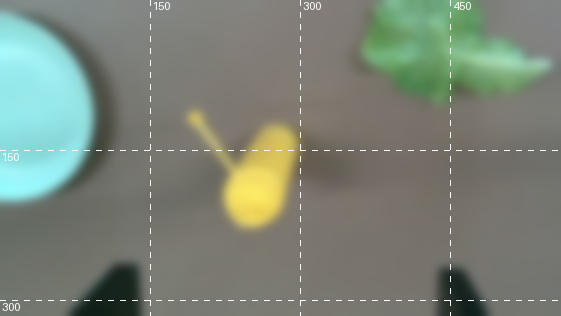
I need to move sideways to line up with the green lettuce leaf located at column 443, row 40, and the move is 0.13 metres to the right.
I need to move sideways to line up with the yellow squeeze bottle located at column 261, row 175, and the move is 0.04 metres to the left.
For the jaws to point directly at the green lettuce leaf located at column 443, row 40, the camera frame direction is up.
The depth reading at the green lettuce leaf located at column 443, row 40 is 0.49 metres.
